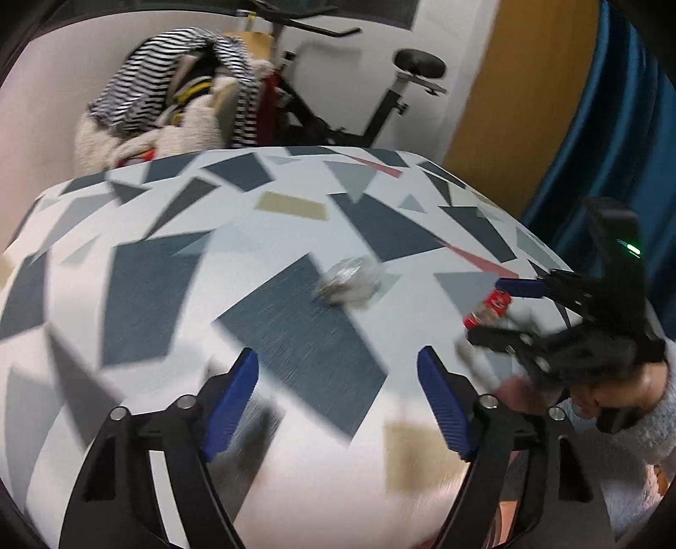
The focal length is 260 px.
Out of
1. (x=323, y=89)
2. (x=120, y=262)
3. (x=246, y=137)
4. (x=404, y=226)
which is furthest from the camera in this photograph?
(x=323, y=89)

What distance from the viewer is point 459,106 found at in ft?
2.958

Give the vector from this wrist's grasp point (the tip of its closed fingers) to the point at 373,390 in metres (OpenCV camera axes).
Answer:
(0.026, 0.041, 0.035)

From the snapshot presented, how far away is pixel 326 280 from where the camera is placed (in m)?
0.206

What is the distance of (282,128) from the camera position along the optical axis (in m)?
0.970

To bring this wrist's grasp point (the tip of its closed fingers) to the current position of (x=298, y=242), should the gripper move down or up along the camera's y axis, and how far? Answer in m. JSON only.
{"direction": "up", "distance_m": 0.073}

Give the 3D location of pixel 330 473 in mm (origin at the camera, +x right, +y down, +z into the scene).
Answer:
(-3, 113, 122)

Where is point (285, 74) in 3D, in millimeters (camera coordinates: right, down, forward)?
(-263, -1083, 1030)

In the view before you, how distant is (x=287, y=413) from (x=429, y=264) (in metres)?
0.213

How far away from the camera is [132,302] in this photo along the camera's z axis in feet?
0.551

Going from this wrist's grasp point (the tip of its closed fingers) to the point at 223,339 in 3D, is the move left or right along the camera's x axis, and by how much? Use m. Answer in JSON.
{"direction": "left", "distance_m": 0.080}

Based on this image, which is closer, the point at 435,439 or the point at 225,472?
the point at 225,472

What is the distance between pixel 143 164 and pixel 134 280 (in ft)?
1.028

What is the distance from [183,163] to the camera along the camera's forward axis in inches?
14.05

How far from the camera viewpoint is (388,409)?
0.516ft

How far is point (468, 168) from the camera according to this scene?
0.617m

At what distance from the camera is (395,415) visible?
0.507 feet

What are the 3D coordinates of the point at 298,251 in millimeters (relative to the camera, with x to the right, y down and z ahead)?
(-36, -28, 250)

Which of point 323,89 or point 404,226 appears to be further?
point 323,89

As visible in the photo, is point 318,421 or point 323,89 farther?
point 323,89

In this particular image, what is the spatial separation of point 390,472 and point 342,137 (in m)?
0.894

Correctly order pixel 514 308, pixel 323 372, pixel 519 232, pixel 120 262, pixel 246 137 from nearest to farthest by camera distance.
pixel 323 372, pixel 120 262, pixel 514 308, pixel 519 232, pixel 246 137

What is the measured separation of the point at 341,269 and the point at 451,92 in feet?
3.945

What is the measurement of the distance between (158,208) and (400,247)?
299 millimetres

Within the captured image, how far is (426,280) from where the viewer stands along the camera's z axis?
25.6 centimetres

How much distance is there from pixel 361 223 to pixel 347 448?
243 mm

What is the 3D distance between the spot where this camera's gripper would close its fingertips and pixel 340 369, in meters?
0.050
